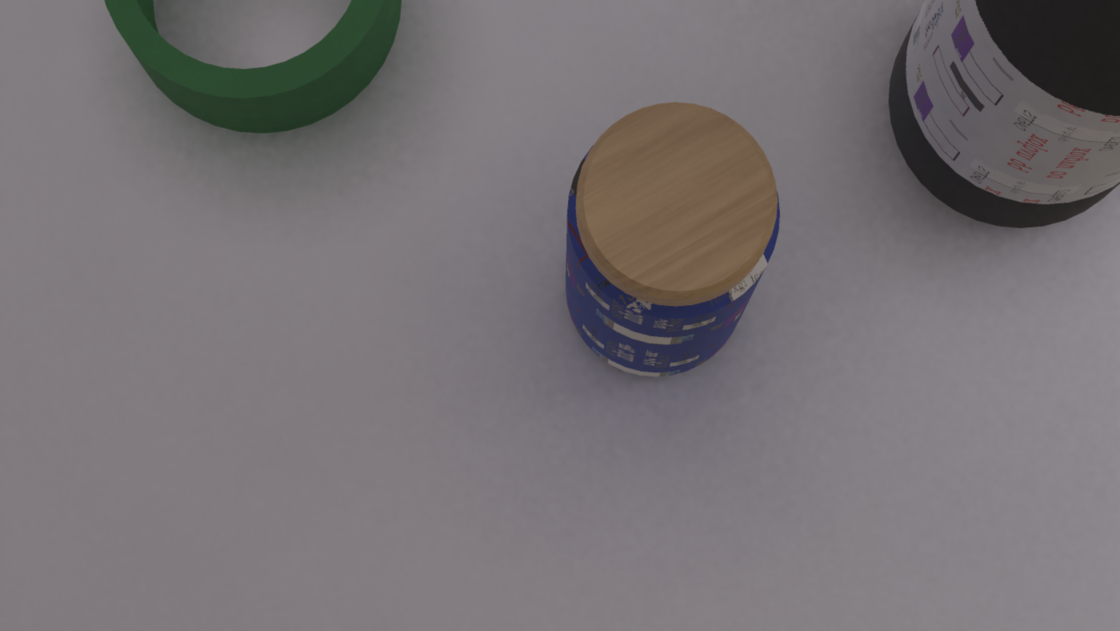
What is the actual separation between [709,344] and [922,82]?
106mm

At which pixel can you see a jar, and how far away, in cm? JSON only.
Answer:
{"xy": [667, 237], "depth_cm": 62.8}

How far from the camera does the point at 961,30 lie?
25.84 inches

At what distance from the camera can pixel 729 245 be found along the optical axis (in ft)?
2.058

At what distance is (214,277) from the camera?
77.8 cm

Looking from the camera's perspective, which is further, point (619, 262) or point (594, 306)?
point (594, 306)

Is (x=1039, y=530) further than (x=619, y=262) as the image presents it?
Yes

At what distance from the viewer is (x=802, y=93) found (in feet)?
2.585

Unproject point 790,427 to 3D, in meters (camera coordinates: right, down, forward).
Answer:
(0.077, 0.037, 0.770)

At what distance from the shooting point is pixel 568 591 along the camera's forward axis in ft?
2.497

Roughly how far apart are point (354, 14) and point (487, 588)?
19.3 centimetres

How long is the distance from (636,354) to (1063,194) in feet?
0.473

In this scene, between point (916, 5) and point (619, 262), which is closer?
point (619, 262)

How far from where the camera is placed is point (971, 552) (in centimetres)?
76.3

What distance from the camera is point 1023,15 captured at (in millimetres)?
598

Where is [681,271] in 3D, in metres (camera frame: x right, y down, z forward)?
(0.033, -0.012, 0.626)

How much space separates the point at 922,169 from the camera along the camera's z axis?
2.530 feet

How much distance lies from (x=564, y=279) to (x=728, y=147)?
156 millimetres
